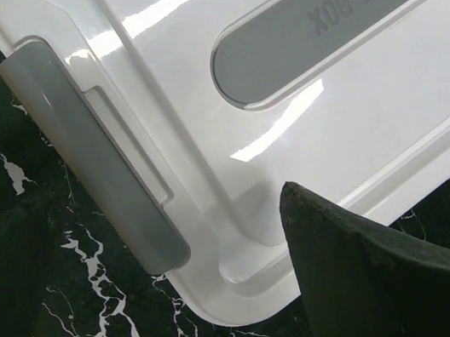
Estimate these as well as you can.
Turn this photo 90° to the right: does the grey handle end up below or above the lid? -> above
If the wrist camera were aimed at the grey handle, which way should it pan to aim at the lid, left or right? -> right
